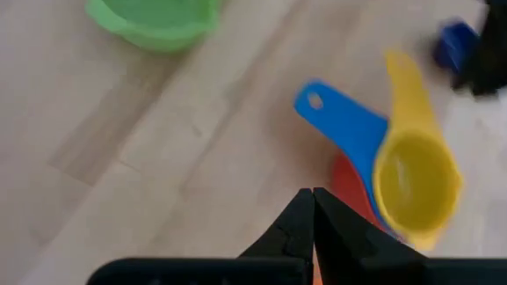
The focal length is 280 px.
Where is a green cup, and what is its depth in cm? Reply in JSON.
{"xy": [161, 19], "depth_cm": 19.0}
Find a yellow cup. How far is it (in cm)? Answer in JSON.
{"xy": [416, 176], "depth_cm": 22.1}
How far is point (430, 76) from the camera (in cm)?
29.5
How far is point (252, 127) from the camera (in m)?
0.213
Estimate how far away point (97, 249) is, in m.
0.168
